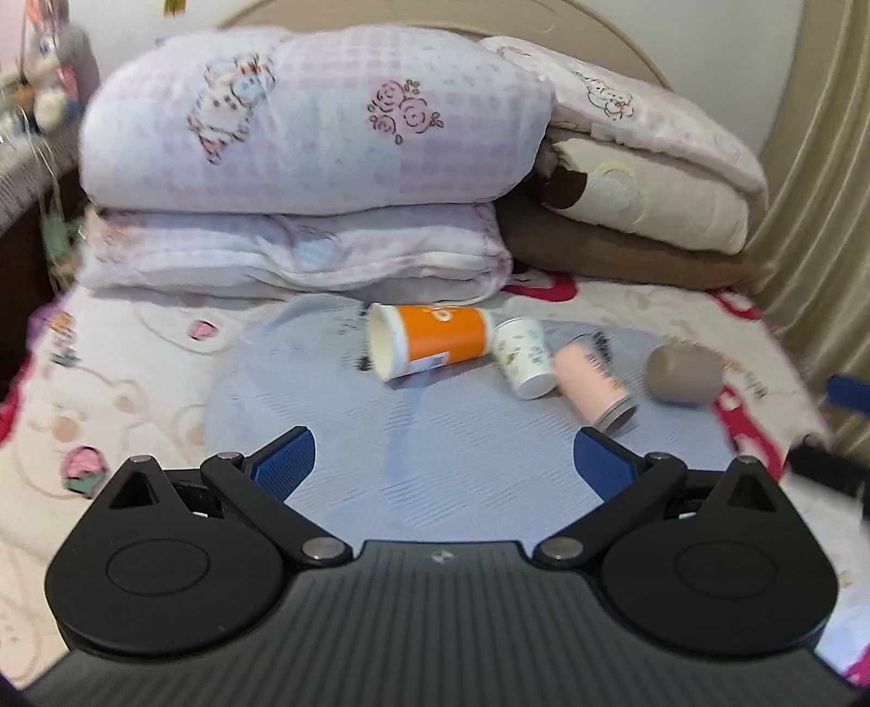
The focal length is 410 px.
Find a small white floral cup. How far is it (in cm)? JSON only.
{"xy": [525, 355], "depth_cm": 46.1}
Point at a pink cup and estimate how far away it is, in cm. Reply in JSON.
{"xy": [593, 377], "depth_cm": 44.4}
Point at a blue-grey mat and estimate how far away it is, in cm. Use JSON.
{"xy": [435, 435], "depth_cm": 42.4}
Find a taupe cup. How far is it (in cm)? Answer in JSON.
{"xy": [685, 374], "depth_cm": 47.0}
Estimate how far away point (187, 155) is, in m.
0.37
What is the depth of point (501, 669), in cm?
3.6
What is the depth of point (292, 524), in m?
0.07
